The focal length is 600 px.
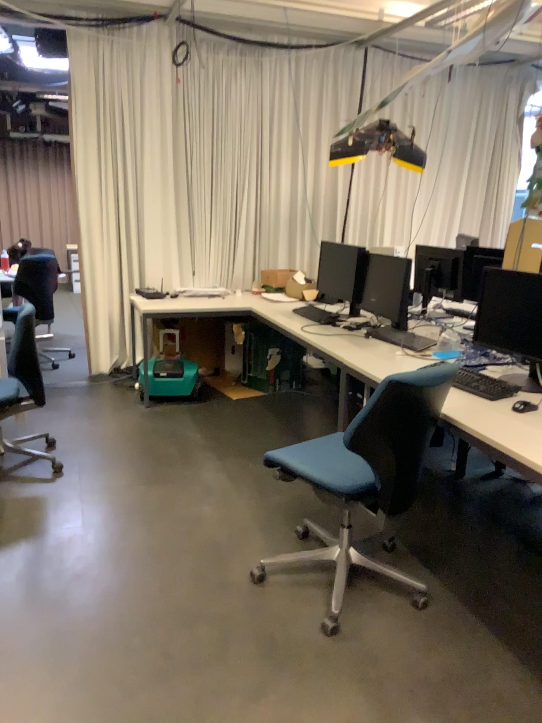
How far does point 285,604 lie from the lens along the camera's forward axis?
2254 millimetres

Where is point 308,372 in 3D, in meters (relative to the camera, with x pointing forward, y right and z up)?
(4.76, 0.28, -0.11)

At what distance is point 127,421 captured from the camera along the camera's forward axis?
13.4ft

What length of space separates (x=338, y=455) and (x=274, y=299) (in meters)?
2.44

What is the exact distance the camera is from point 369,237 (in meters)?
5.00

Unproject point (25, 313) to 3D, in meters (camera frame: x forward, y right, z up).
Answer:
(3.14, -1.30, 0.24)

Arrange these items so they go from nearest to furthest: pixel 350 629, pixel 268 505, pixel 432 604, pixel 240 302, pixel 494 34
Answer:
pixel 350 629, pixel 432 604, pixel 268 505, pixel 494 34, pixel 240 302

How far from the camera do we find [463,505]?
304 cm

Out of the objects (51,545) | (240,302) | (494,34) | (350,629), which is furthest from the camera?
(240,302)

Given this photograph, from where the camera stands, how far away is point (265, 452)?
9.54ft

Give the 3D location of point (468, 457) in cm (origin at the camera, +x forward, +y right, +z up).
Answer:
(350, 115, -58)

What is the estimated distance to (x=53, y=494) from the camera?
3021 mm

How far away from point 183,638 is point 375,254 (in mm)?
2546

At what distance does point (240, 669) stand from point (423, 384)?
1.09 meters

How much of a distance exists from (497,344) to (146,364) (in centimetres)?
272

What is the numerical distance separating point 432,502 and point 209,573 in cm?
126

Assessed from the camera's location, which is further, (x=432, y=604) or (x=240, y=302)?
(x=240, y=302)

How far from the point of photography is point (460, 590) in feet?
7.75

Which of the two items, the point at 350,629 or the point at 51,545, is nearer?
the point at 350,629

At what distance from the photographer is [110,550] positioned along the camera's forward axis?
256 centimetres

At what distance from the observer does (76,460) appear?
3416 millimetres

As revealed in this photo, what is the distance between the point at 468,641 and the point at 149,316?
133 inches

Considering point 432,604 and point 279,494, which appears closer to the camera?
point 432,604
